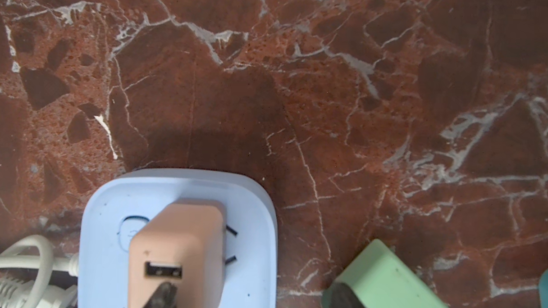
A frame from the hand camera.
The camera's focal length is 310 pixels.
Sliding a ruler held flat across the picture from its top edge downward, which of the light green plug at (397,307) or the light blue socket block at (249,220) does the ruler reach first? the light blue socket block
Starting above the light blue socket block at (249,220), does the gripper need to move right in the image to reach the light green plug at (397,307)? yes
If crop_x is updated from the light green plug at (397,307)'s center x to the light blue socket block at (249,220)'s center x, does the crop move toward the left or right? left
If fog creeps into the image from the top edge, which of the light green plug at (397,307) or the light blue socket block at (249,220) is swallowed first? the light blue socket block
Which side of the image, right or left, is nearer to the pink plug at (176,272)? left
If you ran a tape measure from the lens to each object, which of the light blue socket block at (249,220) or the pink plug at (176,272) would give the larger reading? the light blue socket block
